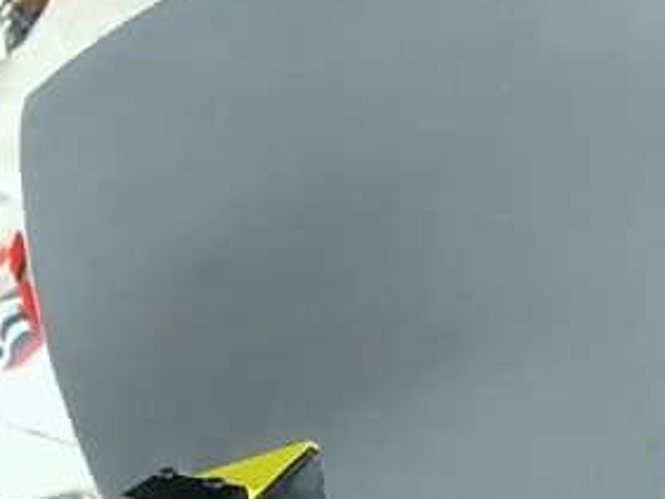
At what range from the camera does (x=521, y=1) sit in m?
0.318

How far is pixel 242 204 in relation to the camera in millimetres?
343

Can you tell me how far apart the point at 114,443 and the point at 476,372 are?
283 millimetres

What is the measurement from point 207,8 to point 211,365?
27.2cm

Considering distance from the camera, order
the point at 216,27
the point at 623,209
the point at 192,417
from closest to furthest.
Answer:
the point at 623,209 < the point at 192,417 < the point at 216,27

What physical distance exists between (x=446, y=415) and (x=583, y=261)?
0.443 ft

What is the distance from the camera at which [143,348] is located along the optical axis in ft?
1.147

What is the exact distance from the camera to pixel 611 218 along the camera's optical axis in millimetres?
291

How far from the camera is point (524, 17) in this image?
0.317 meters

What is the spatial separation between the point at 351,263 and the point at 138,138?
199 mm

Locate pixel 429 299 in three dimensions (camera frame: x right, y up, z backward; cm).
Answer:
(6.1, -3.1, -31.1)

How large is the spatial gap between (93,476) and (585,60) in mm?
497

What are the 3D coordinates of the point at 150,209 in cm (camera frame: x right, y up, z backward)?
(-13.9, 3.0, -35.8)

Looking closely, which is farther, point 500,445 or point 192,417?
point 192,417

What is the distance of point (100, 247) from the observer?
1.199 feet

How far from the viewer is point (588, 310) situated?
289mm

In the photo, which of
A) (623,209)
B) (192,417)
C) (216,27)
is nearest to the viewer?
(623,209)

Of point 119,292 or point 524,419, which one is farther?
point 119,292

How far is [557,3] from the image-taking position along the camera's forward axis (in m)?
0.313

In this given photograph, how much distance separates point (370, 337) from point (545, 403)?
12.2cm

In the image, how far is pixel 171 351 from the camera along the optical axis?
34.4cm

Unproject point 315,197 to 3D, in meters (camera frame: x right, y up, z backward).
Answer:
(-0.012, 0.034, -0.333)

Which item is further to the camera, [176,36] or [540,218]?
[176,36]
